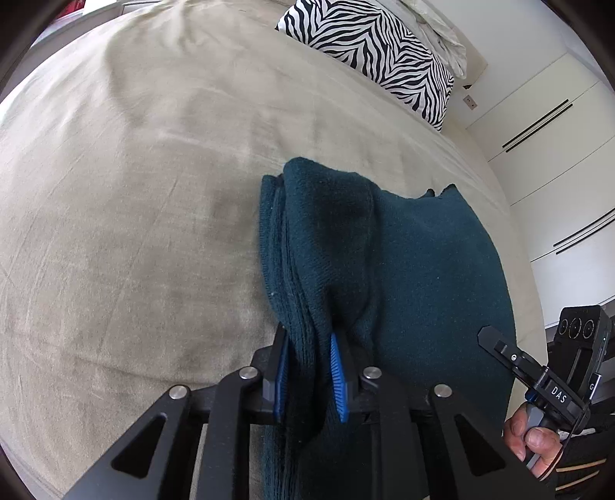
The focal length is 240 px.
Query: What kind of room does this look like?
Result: It looks like a bedroom.
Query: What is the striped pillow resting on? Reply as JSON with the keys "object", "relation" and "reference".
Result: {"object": "striped pillow", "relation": "on", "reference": "bed"}
Query: camera to the beige bed sheet at (135, 192) distance pls
I need it in cm.
Result: 10.5 cm
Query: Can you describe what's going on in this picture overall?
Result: A dark gripper is reaching in from the bottom and has its fingers at a dark teal piece of fabric on a beige-covered bed. A black and white striped pillow lies farther back, with pale cupboards along the right. At the lower right, a hand is holding another dark device marked DAS.
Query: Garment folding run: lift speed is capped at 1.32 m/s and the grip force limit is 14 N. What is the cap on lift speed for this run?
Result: 1.32 m/s
